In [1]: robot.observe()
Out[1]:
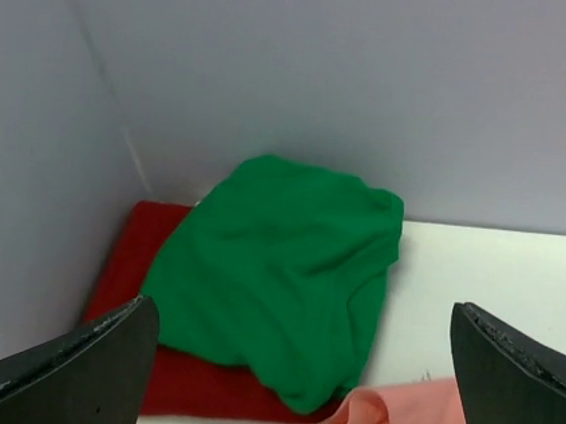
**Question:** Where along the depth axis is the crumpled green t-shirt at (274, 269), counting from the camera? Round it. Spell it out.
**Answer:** forty centimetres

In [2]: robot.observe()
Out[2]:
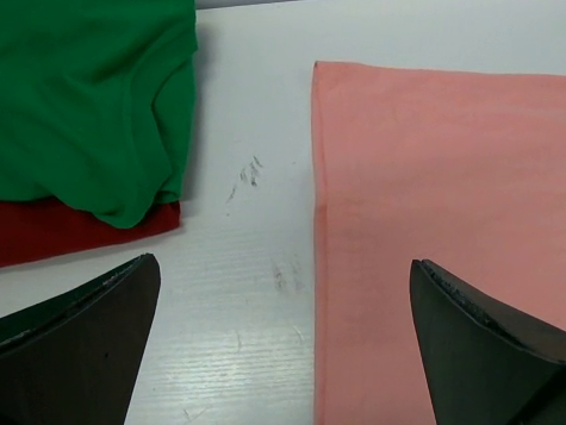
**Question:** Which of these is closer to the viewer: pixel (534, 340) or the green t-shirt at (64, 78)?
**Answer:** pixel (534, 340)

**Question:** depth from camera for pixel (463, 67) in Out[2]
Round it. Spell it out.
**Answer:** thirty-nine centimetres

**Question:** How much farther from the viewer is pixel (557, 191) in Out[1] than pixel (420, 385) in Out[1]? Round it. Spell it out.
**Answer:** seven centimetres

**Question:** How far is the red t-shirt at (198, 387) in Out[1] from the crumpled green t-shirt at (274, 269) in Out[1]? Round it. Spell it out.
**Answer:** ten centimetres

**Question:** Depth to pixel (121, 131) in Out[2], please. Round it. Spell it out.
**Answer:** thirty centimetres

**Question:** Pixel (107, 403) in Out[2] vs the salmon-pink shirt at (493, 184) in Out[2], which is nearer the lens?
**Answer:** pixel (107, 403) in Out[2]

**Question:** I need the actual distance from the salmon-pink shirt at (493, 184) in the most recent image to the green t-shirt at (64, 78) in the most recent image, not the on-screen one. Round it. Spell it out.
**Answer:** thirty-two centimetres

